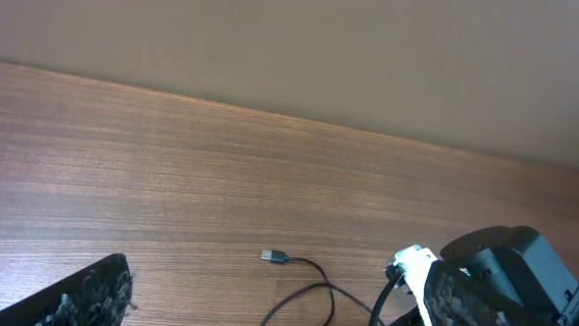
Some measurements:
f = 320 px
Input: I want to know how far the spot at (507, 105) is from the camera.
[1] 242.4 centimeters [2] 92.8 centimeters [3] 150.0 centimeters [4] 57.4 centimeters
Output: [4]
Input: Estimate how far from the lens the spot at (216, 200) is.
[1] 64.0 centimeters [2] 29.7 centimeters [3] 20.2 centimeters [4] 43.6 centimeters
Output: [4]
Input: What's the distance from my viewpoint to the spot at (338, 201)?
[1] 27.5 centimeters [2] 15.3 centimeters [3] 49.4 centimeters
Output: [3]
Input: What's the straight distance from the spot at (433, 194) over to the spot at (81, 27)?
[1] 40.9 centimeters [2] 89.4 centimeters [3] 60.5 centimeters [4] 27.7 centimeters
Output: [3]
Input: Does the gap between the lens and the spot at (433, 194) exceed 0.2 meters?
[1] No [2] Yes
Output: [2]
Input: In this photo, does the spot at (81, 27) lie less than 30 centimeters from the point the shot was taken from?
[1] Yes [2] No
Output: [2]
